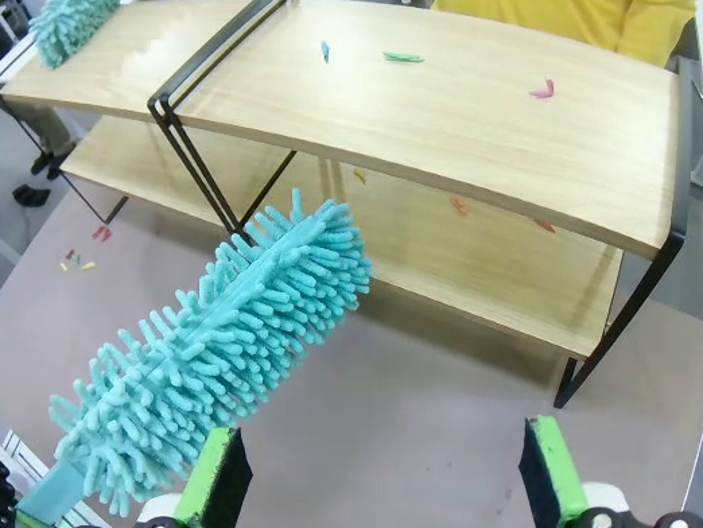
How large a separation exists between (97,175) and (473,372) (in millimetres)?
606

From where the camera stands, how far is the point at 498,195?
0.296m

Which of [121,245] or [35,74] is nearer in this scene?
[35,74]

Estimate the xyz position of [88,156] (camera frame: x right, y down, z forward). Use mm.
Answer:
(-425, -178, 694)

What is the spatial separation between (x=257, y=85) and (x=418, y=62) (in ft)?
0.448

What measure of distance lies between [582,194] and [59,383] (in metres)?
0.773

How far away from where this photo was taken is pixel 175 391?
0.292m

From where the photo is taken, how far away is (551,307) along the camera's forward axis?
1.413 feet

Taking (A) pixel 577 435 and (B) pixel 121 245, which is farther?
(B) pixel 121 245

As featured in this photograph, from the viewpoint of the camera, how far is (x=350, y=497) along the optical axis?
1.712ft

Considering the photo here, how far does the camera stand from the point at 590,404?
1.714 ft

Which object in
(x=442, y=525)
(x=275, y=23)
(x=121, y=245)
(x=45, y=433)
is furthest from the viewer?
(x=121, y=245)

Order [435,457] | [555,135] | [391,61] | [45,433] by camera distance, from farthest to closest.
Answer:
[45,433]
[435,457]
[391,61]
[555,135]

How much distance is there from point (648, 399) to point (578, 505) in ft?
1.775

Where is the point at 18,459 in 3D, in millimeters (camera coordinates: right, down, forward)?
(-692, 386, 771)

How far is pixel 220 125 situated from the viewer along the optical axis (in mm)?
384

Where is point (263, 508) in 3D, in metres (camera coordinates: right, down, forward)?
(-0.110, 0.295, 0.532)

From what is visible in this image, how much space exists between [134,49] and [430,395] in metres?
0.547

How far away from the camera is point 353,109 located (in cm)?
35.5

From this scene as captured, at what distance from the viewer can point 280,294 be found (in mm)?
340

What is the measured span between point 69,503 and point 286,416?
1.113 ft

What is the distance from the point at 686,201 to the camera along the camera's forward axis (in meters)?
0.251

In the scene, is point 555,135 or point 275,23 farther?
point 275,23
